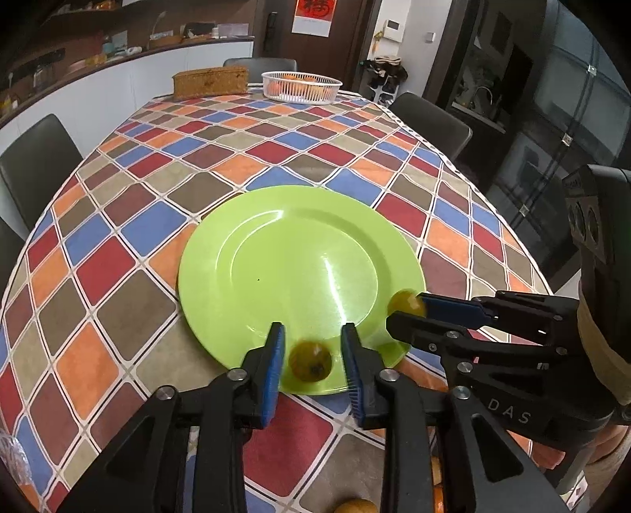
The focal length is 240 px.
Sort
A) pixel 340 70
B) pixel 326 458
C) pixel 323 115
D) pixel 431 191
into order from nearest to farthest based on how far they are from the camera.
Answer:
pixel 326 458 < pixel 431 191 < pixel 323 115 < pixel 340 70

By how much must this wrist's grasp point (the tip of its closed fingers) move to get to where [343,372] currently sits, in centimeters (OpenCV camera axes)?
(2.1, 3.6, 2.4)

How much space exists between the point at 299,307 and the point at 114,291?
18.0 cm

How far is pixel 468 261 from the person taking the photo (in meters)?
0.278

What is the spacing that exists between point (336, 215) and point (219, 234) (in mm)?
126

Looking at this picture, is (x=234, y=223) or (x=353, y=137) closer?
(x=234, y=223)

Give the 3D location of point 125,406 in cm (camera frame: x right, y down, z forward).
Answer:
(-14.2, 10.4, 11.9)

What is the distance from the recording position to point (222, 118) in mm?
455

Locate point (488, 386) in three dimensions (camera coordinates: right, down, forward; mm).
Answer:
(66, 44, 66)

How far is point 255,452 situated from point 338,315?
12.6 cm

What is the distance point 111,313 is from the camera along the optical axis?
16.0 cm

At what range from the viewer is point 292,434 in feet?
0.451

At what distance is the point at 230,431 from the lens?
5.4 centimetres

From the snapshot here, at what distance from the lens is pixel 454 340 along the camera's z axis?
0.328ft

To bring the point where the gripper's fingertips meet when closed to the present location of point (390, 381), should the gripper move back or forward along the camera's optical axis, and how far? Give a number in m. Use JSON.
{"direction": "back", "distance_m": 0.056}

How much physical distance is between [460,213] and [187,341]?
42.5 centimetres

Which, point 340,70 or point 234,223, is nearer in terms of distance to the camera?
point 234,223

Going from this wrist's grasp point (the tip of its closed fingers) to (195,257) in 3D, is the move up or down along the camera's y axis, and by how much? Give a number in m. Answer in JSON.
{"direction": "up", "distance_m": 0.044}

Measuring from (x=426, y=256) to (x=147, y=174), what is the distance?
0.412 m

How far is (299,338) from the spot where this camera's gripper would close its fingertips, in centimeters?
5.3

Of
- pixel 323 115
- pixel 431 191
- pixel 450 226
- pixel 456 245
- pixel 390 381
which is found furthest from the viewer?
pixel 323 115

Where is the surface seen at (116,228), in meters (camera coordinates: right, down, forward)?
(-0.236, -0.048, 0.218)

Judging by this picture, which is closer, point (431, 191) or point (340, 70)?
point (431, 191)

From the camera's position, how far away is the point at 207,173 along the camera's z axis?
0.301 meters

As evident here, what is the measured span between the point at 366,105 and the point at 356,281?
800 millimetres

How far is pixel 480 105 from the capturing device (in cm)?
179.0

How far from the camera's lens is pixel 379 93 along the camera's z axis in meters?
1.592
